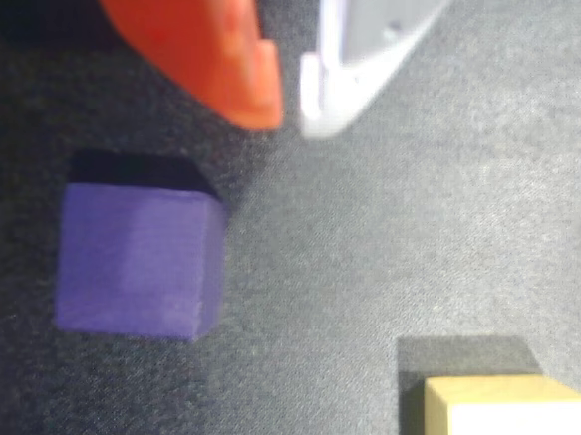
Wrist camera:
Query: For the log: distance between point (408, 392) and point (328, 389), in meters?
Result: My estimate is 0.011 meters.
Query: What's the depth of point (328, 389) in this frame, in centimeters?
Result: Around 8.9 centimeters.
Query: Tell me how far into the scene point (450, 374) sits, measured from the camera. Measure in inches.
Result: Approximately 3.5 inches.
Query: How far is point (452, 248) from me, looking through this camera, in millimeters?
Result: 89 millimeters from the camera.
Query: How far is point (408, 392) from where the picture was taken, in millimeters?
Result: Roughly 89 millimeters from the viewpoint.
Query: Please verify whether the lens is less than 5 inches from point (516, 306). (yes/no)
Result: yes
